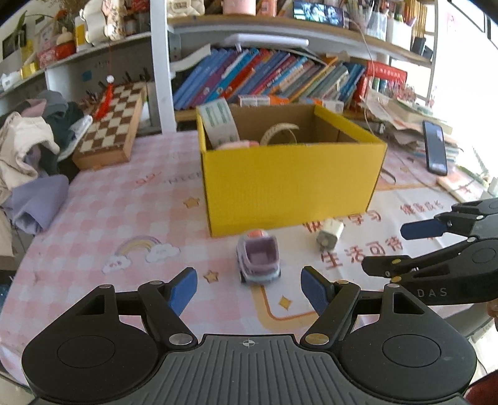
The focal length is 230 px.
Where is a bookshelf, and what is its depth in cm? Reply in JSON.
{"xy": [280, 78], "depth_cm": 61.6}
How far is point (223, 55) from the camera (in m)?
0.55
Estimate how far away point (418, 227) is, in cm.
18.4
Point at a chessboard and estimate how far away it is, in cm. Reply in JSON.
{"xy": [110, 124], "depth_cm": 45.1}
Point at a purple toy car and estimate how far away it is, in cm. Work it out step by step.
Location: (258, 260)
Edge pixels: (255, 231), (260, 284)
Size in pixels = sqrt((260 - 255)^2 + (284 - 231)^2) = 53 px
Real size ≈ 5.3 cm
Distance from the camera = focal length * real size / size in pixels = 230 * 5.3 / 53 = 23.0 cm
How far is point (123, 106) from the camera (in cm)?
48.1
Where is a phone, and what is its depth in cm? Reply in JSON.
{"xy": [434, 149], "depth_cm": 46.7}
